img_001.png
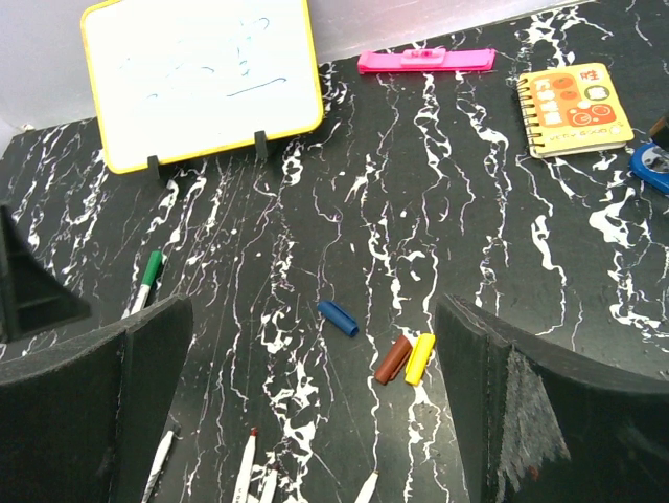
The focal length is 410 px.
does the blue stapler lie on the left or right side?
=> right
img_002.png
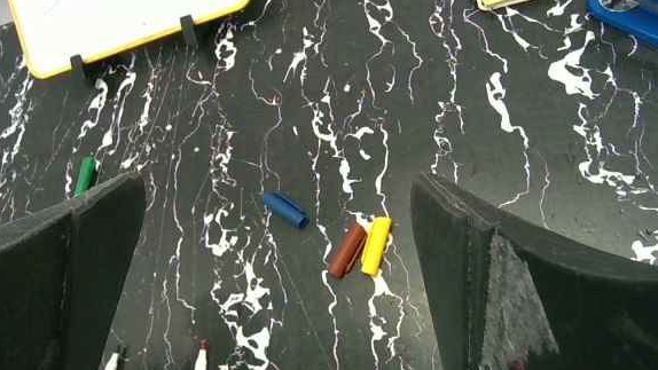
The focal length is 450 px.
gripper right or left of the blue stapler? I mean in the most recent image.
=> left
